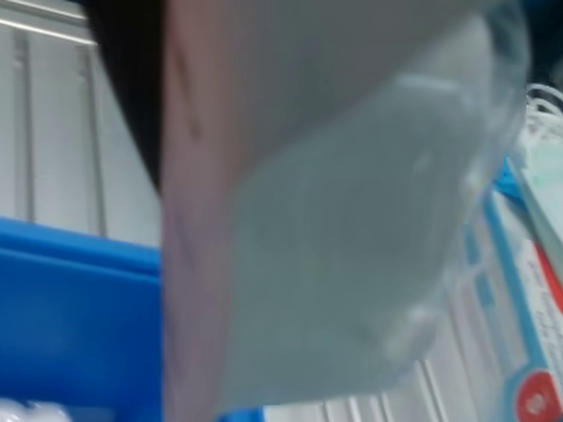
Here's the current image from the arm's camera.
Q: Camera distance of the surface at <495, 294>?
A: 53.4 cm
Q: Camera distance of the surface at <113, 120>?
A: 52.4 cm
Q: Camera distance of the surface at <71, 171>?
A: 48.3 cm
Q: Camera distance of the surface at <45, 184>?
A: 46.9 cm
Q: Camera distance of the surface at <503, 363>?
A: 51.4 cm
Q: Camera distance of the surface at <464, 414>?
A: 51.8 cm
